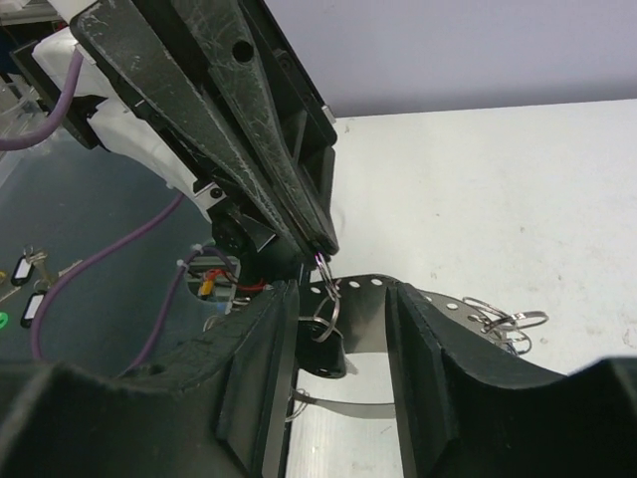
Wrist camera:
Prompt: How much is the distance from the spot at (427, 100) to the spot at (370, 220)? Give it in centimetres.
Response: Just about 24.2 cm.

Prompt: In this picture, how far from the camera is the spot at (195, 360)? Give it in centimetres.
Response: 8.2 cm from the camera.

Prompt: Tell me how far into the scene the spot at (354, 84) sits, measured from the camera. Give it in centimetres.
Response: Its depth is about 63.5 cm.

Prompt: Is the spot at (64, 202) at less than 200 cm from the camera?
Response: Yes.

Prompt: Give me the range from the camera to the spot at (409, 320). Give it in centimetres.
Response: That's 10.8 cm.

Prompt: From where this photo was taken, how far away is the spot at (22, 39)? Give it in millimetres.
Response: The spot at (22, 39) sits about 1143 mm away.

